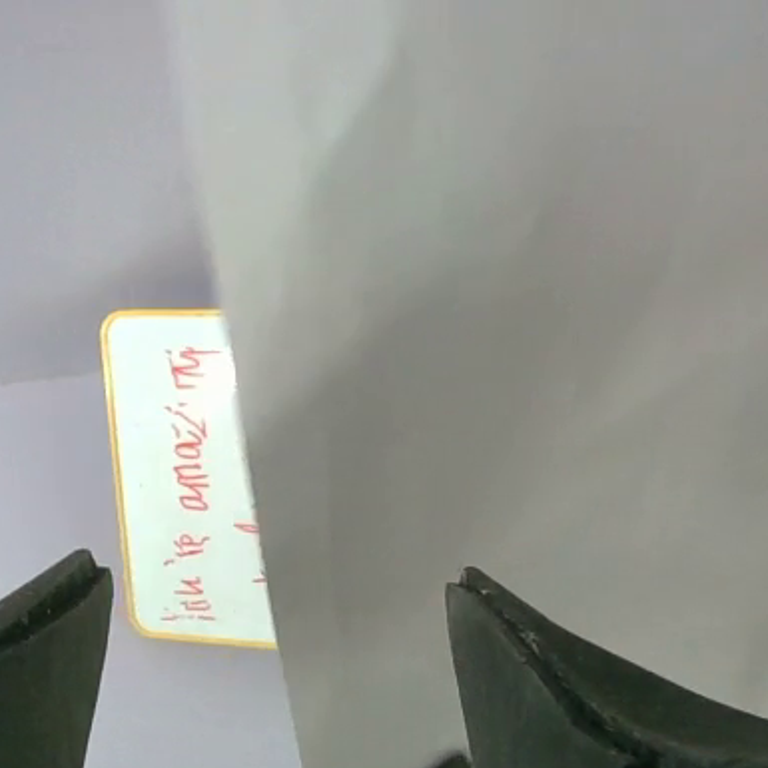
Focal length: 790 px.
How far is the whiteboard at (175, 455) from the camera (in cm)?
82.3
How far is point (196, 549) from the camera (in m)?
0.809
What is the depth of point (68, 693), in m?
0.125
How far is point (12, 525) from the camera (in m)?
0.854
